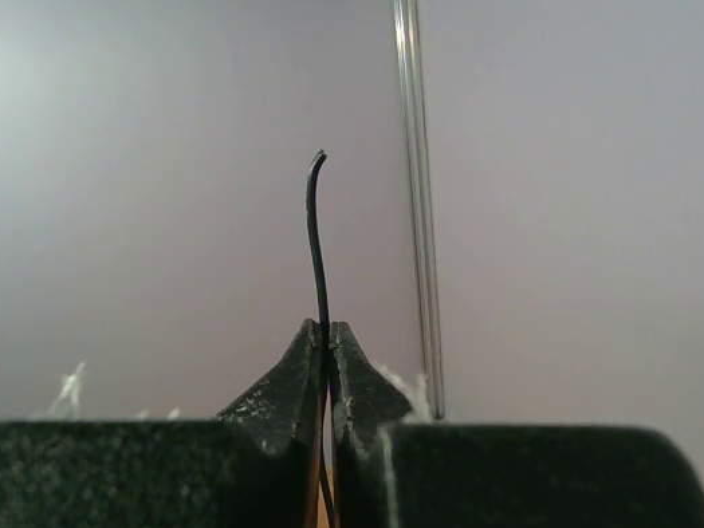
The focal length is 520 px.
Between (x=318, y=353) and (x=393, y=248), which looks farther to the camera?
(x=393, y=248)

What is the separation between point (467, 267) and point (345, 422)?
924 mm

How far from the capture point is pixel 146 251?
85.7 cm

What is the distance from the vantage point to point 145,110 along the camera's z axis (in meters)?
0.82

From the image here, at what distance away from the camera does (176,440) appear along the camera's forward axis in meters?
0.03

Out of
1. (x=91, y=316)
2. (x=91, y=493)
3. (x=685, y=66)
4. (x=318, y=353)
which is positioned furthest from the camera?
(x=91, y=316)

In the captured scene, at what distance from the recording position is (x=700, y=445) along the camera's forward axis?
64.5 cm

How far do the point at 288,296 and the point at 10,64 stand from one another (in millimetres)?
574

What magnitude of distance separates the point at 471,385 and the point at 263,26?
773 millimetres

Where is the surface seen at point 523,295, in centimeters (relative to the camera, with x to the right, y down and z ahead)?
(27.8, 5.1, 85.8)

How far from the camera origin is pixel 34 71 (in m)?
0.75

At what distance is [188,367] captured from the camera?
91.6 centimetres

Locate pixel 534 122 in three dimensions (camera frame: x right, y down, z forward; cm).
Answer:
(26.2, -20.3, 75.7)

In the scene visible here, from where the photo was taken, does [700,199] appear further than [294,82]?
No

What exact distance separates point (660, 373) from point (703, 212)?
0.21 meters

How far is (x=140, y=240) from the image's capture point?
2.789 feet

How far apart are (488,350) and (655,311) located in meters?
0.36

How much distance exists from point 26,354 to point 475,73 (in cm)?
85.1

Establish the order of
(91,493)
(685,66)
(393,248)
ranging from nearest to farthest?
(91,493)
(685,66)
(393,248)

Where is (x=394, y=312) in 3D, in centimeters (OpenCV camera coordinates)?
(8.9, 10.2, 109.4)

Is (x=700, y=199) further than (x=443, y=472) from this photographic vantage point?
Yes

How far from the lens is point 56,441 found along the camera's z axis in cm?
3.3

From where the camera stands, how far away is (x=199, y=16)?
824mm
